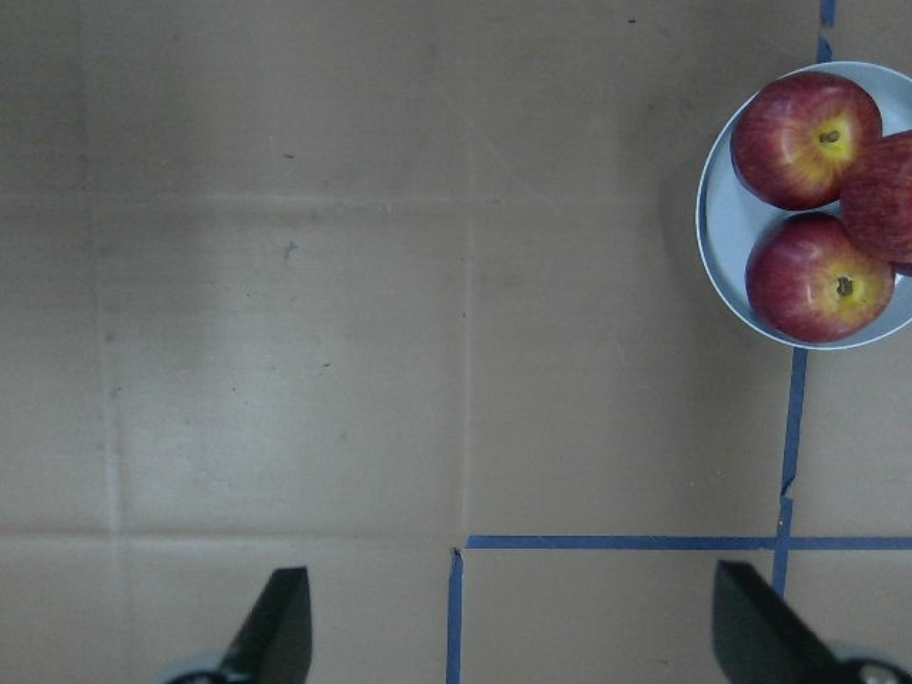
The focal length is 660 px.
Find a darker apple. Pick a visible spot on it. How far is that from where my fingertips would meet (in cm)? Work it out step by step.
Where the fingertips would meet: pixel (508, 582), depth ≈ 16.0 cm
Darker apple: pixel (808, 124), depth ≈ 36.6 cm
Ahead = object depth − fingertip depth = 36.6 − 16.0 = 20.6 cm
Right of the fingertips ≈ 18.2 cm
Down from the fingertips ≈ -18.0 cm
Distance = √(ahead² + right² + down²) = √(20.6² + 18.2² + (-18.0)²) = 32.9 cm
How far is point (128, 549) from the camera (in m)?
0.47
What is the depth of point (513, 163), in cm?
43.4
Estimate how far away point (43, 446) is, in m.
0.45
